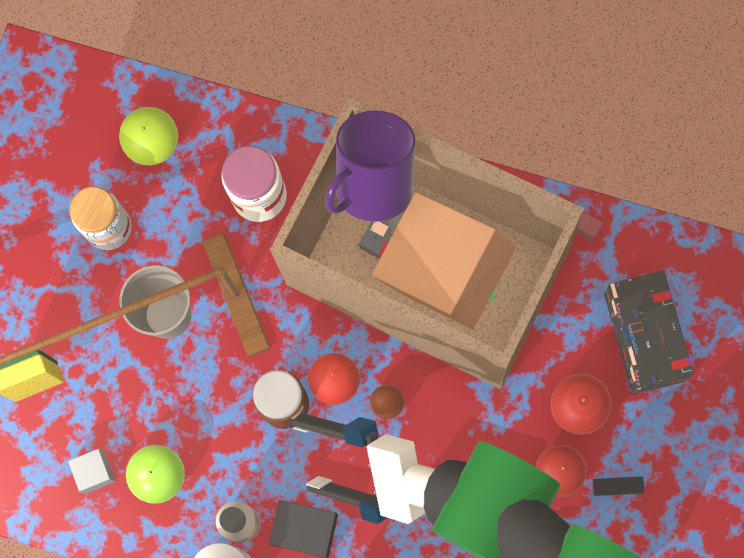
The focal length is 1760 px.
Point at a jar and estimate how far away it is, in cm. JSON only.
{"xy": [253, 183], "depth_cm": 211.1}
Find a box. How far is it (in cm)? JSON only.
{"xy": [648, 332], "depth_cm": 211.5}
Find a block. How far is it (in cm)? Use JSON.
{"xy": [618, 486], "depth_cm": 214.2}
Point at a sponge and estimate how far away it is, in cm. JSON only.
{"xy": [29, 375], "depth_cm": 206.2}
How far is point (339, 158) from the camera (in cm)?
198.2
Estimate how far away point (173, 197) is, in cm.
224.4
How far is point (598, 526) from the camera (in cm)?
214.6
